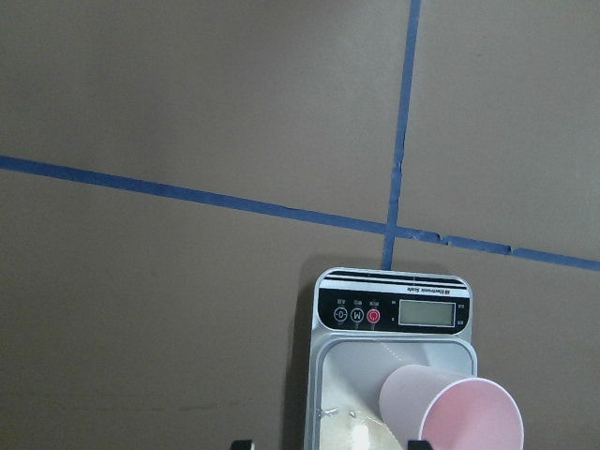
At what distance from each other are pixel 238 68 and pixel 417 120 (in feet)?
0.567

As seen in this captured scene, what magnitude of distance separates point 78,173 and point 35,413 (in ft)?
0.611

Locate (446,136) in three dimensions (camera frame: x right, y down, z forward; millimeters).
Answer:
(141, -88, 421)

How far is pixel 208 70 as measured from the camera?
37.2 cm

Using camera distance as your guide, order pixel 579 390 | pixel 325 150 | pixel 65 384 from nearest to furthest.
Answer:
pixel 65 384 < pixel 325 150 < pixel 579 390

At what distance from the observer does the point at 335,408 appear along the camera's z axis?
347mm

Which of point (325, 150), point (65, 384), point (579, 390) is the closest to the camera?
point (65, 384)

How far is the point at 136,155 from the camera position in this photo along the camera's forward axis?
355 millimetres

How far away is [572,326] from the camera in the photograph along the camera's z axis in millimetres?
441

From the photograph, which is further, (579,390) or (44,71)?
(579,390)

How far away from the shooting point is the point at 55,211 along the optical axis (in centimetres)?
33.9

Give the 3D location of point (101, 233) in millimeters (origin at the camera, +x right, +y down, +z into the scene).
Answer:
(-158, 5, 346)

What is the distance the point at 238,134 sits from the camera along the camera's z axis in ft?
1.232

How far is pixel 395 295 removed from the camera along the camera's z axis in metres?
0.379

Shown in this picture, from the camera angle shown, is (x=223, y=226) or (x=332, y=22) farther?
(x=332, y=22)

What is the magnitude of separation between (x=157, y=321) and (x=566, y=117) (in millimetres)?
449

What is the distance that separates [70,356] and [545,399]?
43.5cm

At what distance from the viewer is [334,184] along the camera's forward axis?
15.47 inches

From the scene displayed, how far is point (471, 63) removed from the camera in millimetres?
431

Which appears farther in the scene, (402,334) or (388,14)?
(388,14)

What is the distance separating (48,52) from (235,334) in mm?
271

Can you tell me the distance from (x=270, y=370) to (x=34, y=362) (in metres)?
0.183

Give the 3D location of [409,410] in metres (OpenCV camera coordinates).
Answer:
(0.073, 0.122, 0.292)
